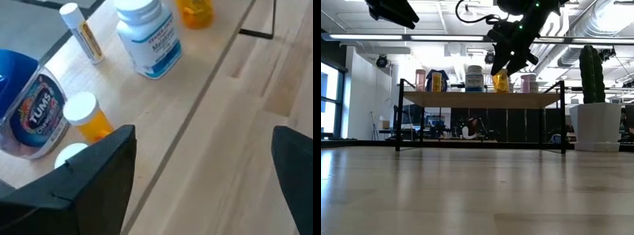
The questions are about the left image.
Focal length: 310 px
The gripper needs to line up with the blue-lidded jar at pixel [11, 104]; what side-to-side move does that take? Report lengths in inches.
left 5.6 in
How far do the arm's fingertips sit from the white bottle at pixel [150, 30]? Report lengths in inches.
about 7.3 in
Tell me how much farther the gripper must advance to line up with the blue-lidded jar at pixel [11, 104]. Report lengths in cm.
about 11.8 cm
